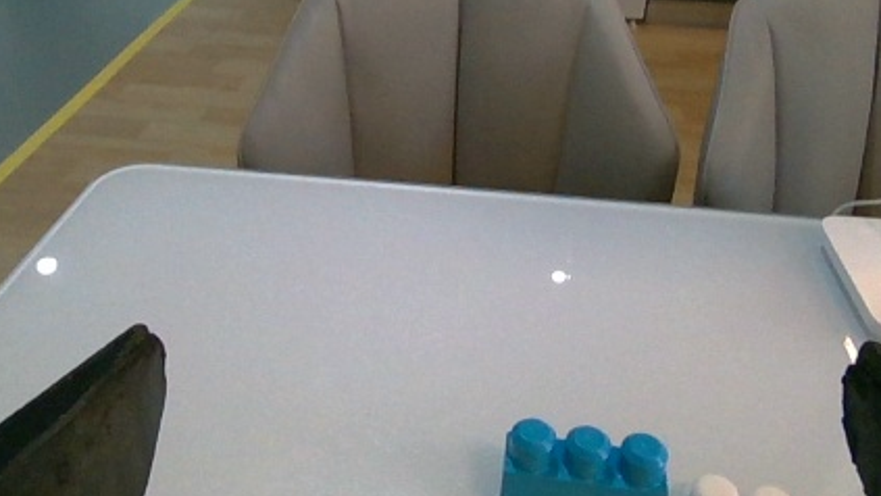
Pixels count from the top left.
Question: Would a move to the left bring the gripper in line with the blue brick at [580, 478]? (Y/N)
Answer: N

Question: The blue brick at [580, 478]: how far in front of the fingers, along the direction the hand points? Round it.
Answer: about 25 centimetres

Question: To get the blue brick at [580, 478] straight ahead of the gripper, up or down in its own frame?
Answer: down

